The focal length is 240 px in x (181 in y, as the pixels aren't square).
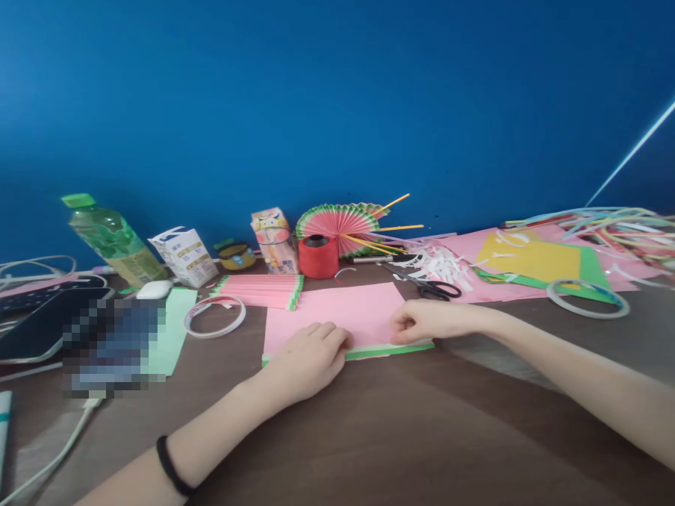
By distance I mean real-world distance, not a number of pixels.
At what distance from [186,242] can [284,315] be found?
21.2 cm

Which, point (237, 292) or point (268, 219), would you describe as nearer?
point (237, 292)

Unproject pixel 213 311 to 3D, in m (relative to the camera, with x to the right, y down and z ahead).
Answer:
(-0.189, 0.119, 0.349)

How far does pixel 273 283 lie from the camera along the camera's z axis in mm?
404

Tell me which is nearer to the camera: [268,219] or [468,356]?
[468,356]

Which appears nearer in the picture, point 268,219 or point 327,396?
point 327,396

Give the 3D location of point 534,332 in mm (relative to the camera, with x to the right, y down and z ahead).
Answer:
(180, 98, 231)

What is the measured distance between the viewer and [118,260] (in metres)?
0.356

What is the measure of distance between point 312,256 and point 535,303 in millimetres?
346

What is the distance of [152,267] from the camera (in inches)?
15.72

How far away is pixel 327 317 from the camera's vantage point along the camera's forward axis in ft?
1.134

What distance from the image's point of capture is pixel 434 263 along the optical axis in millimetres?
450

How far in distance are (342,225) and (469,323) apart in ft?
0.835

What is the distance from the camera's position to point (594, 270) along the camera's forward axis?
0.429 m

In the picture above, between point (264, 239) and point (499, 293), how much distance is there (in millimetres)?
404

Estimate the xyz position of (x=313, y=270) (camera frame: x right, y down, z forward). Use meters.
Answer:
(-0.043, 0.040, 0.411)

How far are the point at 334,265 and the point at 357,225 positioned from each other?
0.331 feet

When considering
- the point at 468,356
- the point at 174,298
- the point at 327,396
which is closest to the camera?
the point at 327,396

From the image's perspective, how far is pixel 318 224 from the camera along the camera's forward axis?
0.406 m

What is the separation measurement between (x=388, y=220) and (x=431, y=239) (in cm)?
90.2

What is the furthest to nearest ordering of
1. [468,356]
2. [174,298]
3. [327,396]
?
[174,298] → [468,356] → [327,396]

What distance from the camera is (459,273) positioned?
16.93 inches

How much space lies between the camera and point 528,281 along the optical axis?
0.406m
